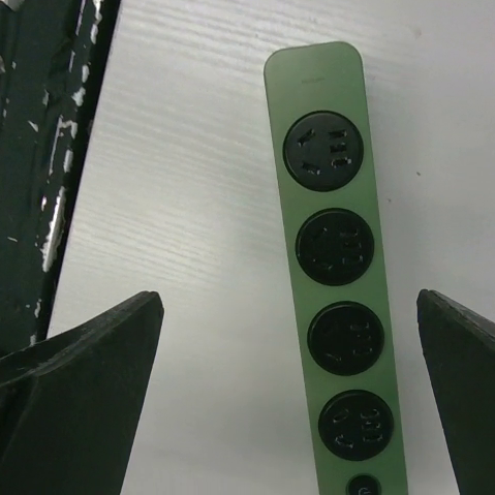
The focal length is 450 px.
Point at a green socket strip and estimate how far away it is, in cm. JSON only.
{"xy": [316, 92], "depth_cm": 20.3}
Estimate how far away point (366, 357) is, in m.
0.215
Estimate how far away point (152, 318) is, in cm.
14.1
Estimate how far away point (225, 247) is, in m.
0.241
